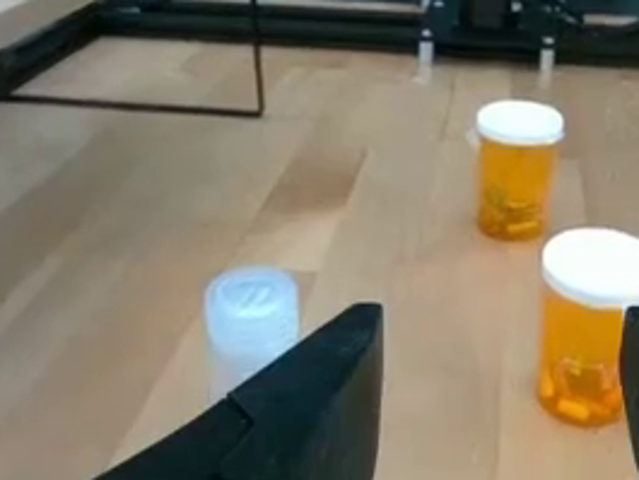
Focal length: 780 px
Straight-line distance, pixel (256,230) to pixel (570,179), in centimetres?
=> 20.2
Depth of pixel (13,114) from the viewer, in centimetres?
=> 60.2
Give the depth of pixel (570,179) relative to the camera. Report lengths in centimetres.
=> 48.5
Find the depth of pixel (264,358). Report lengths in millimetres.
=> 281
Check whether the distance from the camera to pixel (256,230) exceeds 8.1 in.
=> yes
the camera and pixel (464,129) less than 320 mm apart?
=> no
